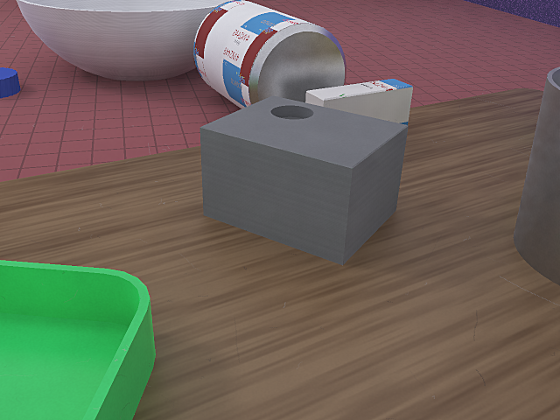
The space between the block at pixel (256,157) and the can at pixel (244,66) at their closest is 48 millimeters.
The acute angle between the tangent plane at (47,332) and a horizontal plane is 0°.
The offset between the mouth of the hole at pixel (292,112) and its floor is 6 millimeters.
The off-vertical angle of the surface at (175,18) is 13°.
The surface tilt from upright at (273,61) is 0°.
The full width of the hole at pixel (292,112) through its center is 22 millimeters.
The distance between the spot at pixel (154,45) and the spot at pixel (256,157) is 232 millimeters.
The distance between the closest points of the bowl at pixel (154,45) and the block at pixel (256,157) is 164 millimeters.
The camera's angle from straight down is 62°.
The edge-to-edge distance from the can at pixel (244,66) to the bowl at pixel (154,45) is 11 millimeters.
